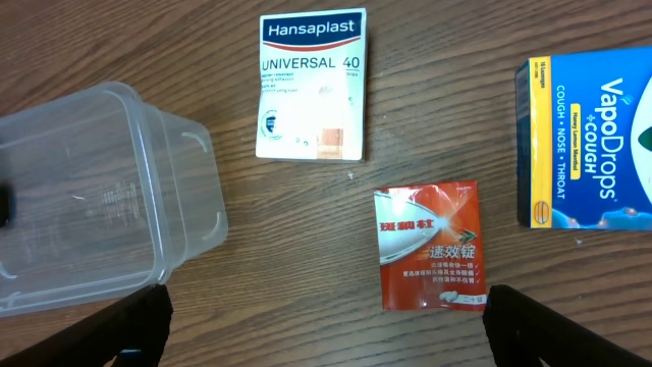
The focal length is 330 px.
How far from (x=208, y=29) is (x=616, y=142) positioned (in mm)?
321

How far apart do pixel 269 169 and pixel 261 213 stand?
39mm

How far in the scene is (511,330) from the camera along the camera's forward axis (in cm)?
8.1

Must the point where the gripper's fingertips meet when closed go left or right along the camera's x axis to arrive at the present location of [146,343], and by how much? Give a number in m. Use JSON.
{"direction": "left", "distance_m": 0.045}

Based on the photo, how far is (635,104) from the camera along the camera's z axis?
0.651 feet

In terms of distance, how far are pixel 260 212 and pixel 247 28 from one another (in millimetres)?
162

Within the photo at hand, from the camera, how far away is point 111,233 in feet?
1.072

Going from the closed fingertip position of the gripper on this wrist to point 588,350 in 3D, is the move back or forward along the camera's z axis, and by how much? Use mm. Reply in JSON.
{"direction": "back", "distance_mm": 36}

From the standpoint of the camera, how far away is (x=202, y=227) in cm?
25.1

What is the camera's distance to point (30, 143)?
0.281m

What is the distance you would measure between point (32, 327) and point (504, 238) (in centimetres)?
47.6

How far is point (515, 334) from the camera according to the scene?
3.12 inches

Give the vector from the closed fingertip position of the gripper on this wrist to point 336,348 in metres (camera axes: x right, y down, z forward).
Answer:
(0.012, 0.104, 0.181)

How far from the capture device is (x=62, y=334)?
0.065 m

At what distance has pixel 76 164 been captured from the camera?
33.6cm

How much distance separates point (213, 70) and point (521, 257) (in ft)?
0.969

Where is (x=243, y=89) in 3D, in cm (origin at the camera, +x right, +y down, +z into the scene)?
(-7.0, -8.2, 29.1)

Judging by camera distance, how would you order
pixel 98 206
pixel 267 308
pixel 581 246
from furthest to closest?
1. pixel 98 206
2. pixel 267 308
3. pixel 581 246

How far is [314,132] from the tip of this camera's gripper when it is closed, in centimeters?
15.9

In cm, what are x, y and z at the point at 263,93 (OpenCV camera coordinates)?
(-4.4, -6.5, 24.3)

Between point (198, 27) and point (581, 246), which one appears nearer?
point (581, 246)

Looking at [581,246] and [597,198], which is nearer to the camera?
[597,198]

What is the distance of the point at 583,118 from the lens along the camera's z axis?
0.674 feet

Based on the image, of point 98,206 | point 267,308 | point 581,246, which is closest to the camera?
point 581,246

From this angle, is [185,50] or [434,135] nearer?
[434,135]

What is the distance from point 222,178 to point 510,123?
238 millimetres

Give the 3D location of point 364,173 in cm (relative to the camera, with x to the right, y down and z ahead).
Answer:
(3.3, -0.7, 26.7)
